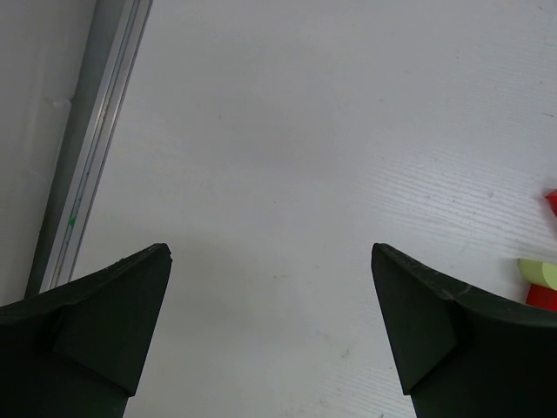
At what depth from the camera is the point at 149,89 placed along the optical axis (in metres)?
0.34

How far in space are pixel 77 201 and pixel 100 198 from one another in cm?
6.1

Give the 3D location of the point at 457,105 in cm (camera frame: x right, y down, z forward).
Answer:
(16.4, -10.0, 31.4)

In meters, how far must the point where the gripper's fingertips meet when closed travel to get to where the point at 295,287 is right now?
0.18

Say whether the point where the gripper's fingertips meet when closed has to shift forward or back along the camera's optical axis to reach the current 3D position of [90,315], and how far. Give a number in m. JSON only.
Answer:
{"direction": "back", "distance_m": 0.059}

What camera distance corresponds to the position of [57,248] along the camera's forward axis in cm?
38.9

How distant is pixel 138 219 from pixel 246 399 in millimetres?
203

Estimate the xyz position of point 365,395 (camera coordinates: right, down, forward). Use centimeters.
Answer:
(7.8, 16.8, 31.2)

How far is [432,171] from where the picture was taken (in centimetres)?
31.4

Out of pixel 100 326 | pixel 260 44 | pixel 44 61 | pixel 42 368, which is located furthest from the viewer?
pixel 44 61

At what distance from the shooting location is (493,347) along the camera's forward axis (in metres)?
0.06

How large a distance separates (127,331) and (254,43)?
30.4cm

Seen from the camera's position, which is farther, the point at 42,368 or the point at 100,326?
the point at 100,326

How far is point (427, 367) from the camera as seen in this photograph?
0.306 ft

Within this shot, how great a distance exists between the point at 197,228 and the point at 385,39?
0.26 metres

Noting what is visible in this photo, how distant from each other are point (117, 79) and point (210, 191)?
0.554 ft

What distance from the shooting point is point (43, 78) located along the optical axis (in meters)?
0.36

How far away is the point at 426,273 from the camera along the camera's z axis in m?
0.10

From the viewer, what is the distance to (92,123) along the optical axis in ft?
1.28

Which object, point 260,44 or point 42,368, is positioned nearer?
point 42,368

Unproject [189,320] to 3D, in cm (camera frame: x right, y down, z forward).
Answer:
(-8.9, 10.3, 33.0)

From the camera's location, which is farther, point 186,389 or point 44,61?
point 44,61

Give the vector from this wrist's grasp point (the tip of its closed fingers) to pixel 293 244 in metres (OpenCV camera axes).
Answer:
(0.018, 0.012, 0.173)

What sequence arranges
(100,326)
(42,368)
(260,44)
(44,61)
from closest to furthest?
(42,368), (100,326), (260,44), (44,61)

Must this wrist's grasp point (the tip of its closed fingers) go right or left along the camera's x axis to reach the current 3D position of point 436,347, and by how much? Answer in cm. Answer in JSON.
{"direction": "right", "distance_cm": 4.6}

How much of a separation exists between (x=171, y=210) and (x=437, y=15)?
316mm

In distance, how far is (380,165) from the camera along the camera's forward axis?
1.043 ft
